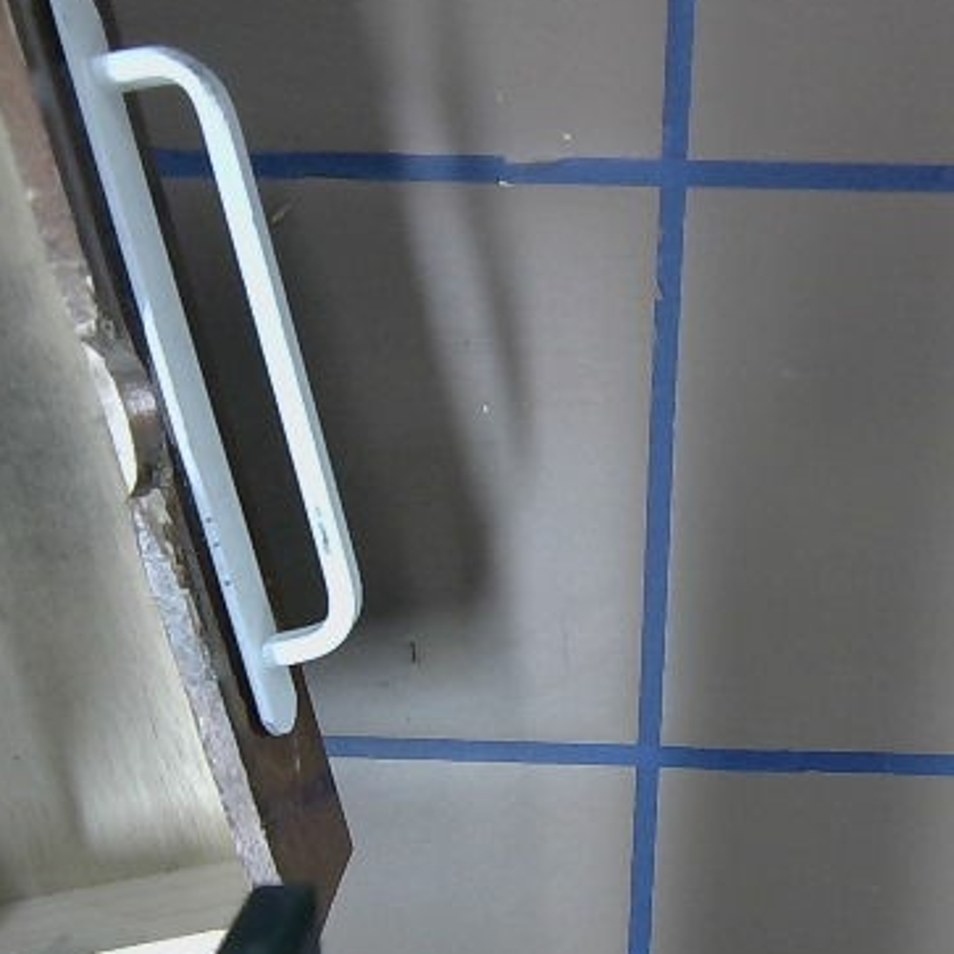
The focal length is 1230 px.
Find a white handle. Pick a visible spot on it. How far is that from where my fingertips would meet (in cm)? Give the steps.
Where the fingertips would meet: pixel (687, 907), depth ≈ 15.9 cm
White handle: pixel (101, 74), depth ≈ 32.0 cm
Forward = object depth − fingertip depth = 32.0 − 15.9 = 16.1 cm
Right of the fingertips ≈ -14.1 cm
Down from the fingertips ≈ -17.8 cm
Distance = √(forward² + right² + down²) = √(16.1² + (-14.1)² + (-17.8)²) = 27.8 cm
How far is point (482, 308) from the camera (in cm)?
48.1
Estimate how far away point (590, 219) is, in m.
0.470
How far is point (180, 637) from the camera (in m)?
0.333
